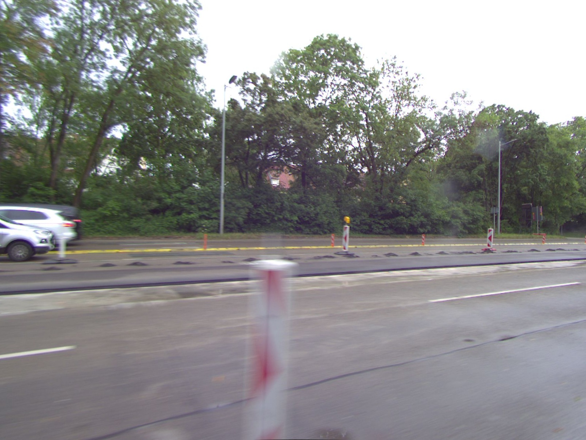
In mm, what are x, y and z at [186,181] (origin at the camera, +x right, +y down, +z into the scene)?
(-7233, -2526, 24665)

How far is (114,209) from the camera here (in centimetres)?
2203

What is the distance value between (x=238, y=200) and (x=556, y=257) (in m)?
18.6

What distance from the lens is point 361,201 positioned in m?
32.6

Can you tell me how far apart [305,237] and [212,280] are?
17.3 m

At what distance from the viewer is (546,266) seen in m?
12.7

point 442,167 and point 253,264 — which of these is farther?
point 442,167

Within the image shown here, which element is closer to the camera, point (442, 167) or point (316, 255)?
point (316, 255)

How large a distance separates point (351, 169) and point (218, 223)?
2178 centimetres

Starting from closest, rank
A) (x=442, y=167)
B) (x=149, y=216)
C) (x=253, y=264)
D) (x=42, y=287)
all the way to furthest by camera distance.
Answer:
(x=42, y=287)
(x=253, y=264)
(x=149, y=216)
(x=442, y=167)

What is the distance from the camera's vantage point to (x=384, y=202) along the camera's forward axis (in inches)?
1235

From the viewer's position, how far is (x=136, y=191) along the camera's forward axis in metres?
23.4

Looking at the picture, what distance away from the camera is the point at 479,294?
7.56m

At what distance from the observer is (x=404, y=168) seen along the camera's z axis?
32398mm

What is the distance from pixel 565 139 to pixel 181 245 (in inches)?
1982

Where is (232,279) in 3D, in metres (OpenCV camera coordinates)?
(-1.48, 1.40, 8.87)

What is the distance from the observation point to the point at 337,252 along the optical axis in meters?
15.5

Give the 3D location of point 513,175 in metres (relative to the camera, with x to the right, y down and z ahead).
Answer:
(30.96, -6.05, 50.06)

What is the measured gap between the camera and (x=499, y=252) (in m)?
17.9

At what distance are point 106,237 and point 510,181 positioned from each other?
1928 inches

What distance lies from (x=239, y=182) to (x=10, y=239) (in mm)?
18335

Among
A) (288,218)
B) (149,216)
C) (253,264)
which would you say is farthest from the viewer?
(288,218)

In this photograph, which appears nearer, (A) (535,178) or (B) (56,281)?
(B) (56,281)
